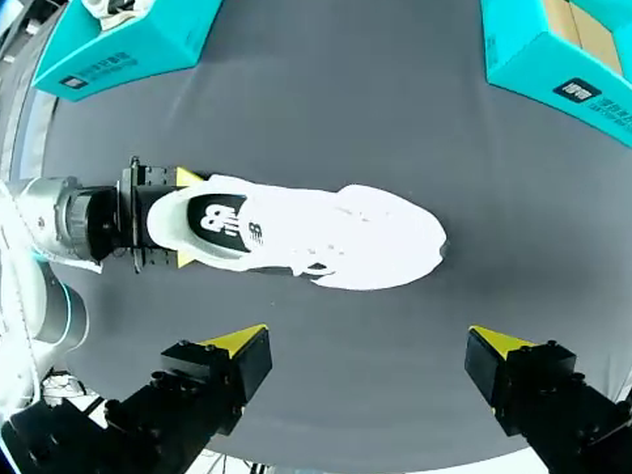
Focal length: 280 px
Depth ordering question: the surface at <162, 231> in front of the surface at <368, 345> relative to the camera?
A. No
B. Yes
B.
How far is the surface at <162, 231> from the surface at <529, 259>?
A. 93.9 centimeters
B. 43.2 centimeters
B.
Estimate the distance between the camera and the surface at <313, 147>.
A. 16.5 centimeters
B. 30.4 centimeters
B.
